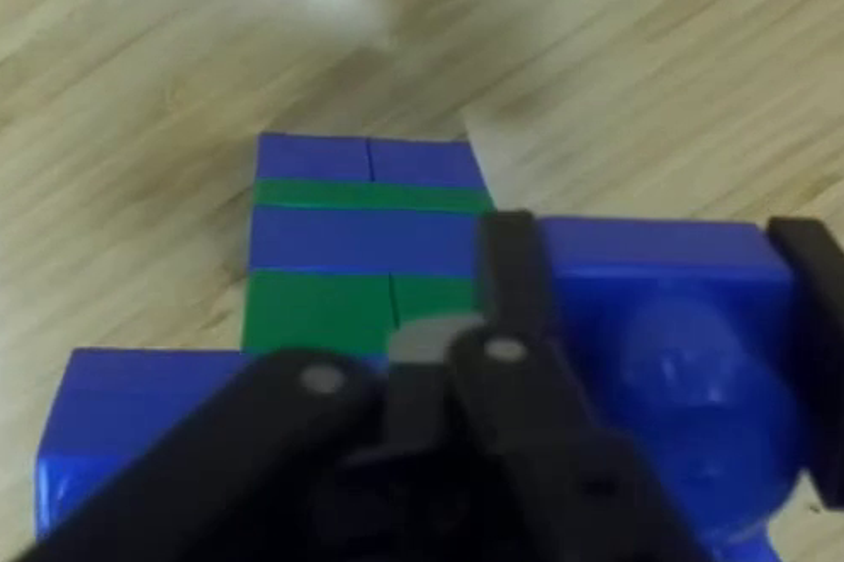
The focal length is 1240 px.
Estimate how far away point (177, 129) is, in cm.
36.1
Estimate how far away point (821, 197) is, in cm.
39.0
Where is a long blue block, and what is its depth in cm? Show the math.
Location: (410, 162)
Opposite edges: (371, 164), (478, 164)
Apparent size = 478 - 371 = 107 px
Physical size ≈ 3.0 cm
Distance from the camera = focal length × physical size / apparent size = 1240 × 3.0 / 107 = 34.8 cm
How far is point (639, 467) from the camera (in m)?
0.10
